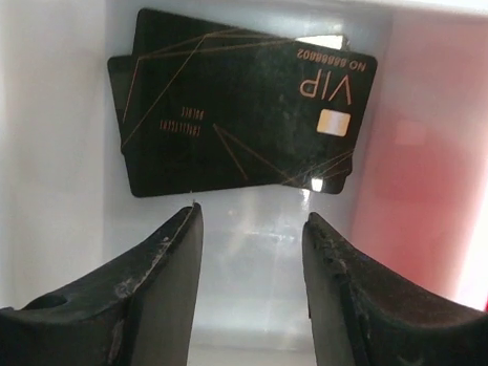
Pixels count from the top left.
<question>To spot the white bin at 30,111 near the end of an edge-to-edge sweep of the photo, should the sweep begin at the left or right edge?
A. right
B. left</question>
<answer>A. right</answer>
<question>Turning the image 90 degrees counterclockwise, in which half would the white bin at 30,111 land, bottom or top?
A. bottom
B. top</question>
<answer>A. bottom</answer>
